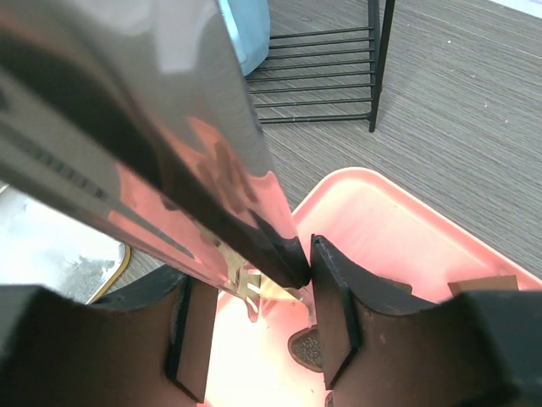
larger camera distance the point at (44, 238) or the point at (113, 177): The point at (44, 238).
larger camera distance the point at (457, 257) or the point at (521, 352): The point at (457, 257).
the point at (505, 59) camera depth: 28.9 cm.
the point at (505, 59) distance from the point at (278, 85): 20.2 cm.
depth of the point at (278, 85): 32.1 cm.
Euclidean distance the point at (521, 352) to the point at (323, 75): 31.2 cm.
